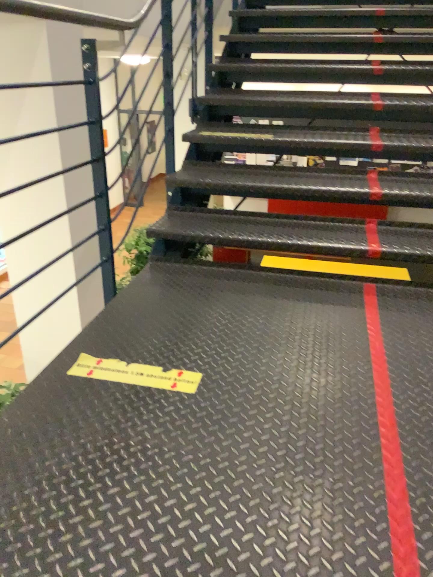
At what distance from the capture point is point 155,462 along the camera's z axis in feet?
3.67

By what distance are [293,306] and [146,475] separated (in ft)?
3.22

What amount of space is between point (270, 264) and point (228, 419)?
1001 millimetres

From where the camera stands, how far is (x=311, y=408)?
1314mm

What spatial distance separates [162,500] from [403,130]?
7.40 feet

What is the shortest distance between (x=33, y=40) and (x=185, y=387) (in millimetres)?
2703

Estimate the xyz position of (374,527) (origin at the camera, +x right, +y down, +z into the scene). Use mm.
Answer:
(323, 499, 973)

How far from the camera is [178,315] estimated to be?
5.91 feet

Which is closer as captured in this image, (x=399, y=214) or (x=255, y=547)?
(x=255, y=547)

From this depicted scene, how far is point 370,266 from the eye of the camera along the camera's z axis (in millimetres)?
2102

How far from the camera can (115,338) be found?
1.63m

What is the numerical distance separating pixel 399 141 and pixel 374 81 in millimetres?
664

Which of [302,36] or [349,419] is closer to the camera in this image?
[349,419]

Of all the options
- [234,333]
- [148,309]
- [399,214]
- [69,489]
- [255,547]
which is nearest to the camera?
[255,547]

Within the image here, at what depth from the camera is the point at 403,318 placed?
182 cm

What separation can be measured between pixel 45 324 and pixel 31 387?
2.53m

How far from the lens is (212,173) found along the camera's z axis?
8.28ft

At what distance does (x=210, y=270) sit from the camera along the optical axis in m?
2.18

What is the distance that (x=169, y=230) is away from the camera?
2.28 m

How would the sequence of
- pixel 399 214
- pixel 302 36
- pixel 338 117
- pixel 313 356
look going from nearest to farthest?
pixel 313 356 < pixel 399 214 < pixel 338 117 < pixel 302 36

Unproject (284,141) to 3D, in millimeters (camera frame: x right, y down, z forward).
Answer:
(379, -776, 2646)

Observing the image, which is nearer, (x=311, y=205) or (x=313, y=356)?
(x=313, y=356)

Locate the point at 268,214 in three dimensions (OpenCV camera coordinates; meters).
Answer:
(0.26, -0.34, 2.36)
